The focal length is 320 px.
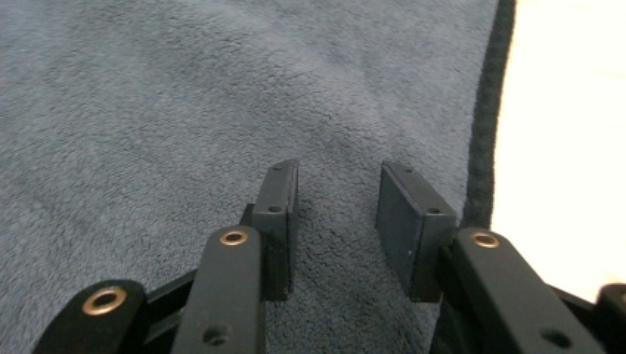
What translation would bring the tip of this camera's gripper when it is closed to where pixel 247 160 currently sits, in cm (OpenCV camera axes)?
(-3.7, -1.4, 2.6)

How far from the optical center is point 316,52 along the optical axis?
171mm

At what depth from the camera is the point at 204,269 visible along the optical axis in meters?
0.061

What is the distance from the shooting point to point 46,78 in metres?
0.163

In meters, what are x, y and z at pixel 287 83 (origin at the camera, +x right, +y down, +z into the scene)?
(-0.012, -0.046, 0.157)

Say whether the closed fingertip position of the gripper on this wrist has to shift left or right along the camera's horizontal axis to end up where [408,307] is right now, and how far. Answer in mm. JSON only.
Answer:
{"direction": "right", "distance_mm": 21}

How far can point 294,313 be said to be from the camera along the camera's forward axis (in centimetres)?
9.8

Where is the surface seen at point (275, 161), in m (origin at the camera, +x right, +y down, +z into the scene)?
(-0.016, -0.007, 0.138)

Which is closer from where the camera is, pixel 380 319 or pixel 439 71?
pixel 380 319

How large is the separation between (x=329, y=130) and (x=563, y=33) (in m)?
0.145

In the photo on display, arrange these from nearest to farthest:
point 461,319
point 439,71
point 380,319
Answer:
1. point 461,319
2. point 380,319
3. point 439,71

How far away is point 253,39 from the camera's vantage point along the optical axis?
6.60 inches

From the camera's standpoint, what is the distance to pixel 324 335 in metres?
0.096

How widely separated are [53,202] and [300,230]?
0.096 m

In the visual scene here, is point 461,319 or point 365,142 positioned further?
point 365,142

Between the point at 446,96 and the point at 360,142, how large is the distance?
59 mm

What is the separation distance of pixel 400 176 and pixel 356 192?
0.033 meters

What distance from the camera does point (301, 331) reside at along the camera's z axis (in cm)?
9.6

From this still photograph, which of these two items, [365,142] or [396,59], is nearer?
[365,142]

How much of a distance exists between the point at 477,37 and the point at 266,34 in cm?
11.6

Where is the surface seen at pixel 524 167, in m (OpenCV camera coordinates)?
(0.094, -0.004, 0.142)

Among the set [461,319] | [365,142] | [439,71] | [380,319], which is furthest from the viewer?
[439,71]

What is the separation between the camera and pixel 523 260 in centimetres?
6.4

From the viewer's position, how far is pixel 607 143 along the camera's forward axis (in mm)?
145

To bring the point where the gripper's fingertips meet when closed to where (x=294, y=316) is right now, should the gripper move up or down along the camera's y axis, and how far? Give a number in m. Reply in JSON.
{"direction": "down", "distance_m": 0.036}

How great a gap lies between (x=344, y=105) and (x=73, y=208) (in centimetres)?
11.8

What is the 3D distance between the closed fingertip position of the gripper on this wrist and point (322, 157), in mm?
29
